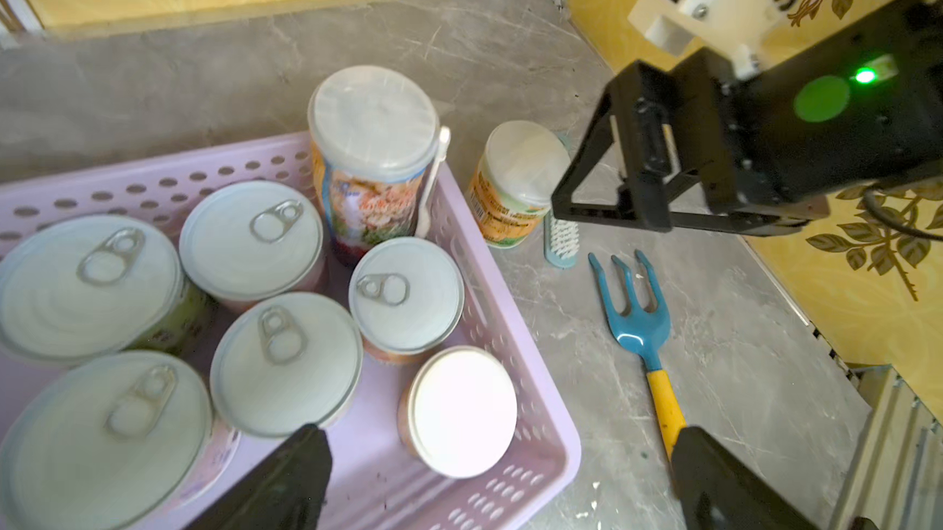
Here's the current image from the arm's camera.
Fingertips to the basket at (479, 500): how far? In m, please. 0.167 metres
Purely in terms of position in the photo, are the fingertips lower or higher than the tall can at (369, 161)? lower
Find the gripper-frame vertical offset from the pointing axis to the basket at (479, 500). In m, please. 0.150 metres down
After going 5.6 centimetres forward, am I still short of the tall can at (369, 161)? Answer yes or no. yes
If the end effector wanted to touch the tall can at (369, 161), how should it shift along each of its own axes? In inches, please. 2.4 inches to the left; 1.6 inches up; 4.5 inches forward
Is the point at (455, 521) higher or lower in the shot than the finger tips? lower
